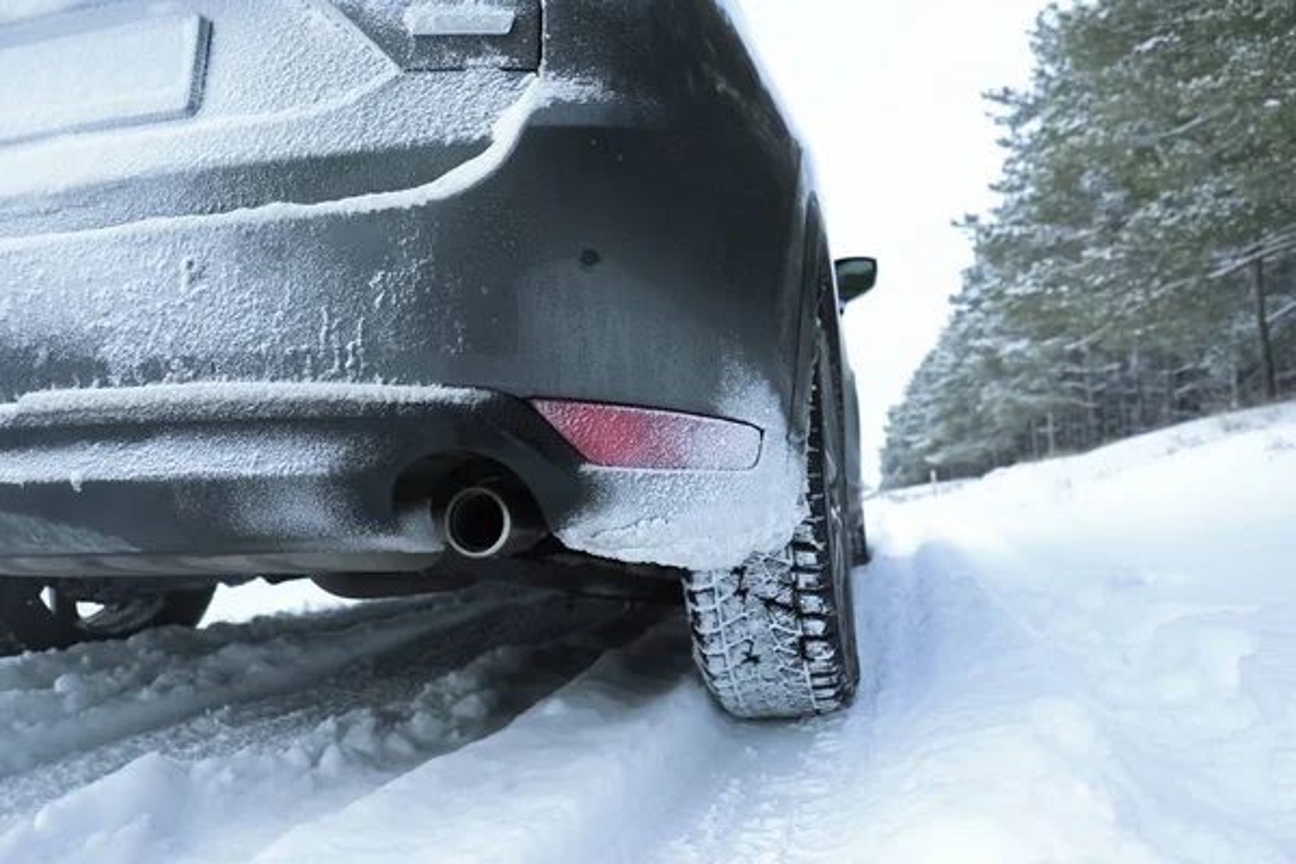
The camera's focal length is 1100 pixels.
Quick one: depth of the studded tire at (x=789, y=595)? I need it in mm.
1449 millimetres
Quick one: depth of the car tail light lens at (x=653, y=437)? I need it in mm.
1155 millimetres
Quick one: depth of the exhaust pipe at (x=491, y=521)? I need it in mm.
1235 millimetres
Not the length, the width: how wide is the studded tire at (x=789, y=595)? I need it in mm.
215 millimetres
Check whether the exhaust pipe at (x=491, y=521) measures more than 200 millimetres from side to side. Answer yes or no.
no
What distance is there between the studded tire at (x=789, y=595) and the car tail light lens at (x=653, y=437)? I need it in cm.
40.3 centimetres
